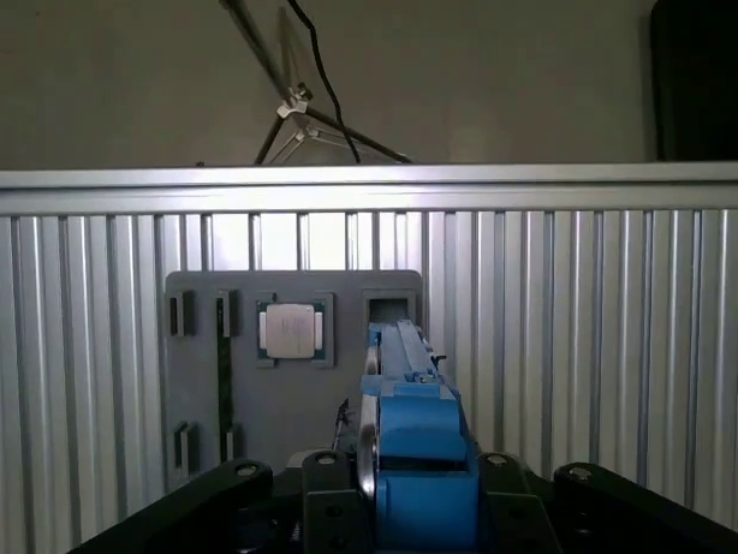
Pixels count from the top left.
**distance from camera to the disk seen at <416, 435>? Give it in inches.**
It's 4 in away.

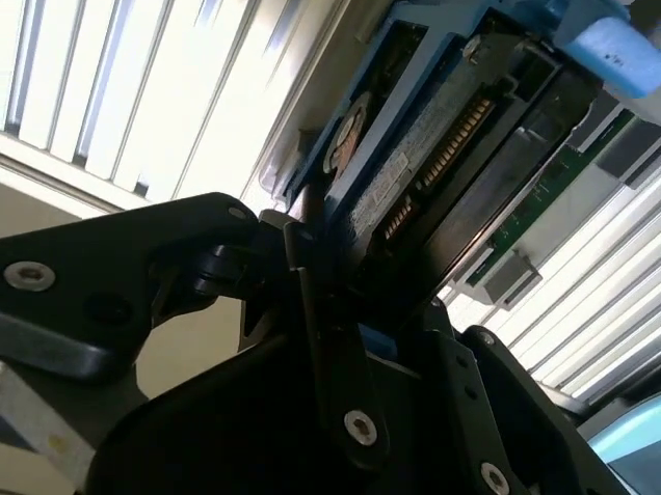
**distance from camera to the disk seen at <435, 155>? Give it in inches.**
It's 4 in away.

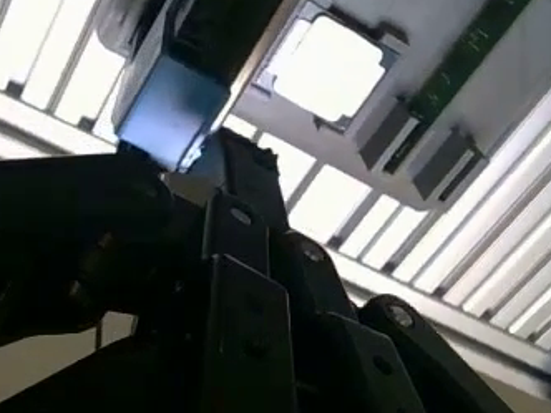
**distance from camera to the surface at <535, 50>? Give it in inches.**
It's 13 in away.

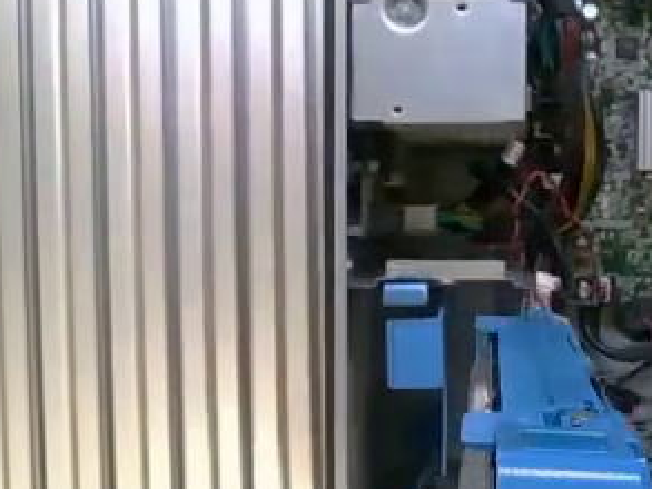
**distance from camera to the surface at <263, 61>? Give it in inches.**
It's 19 in away.

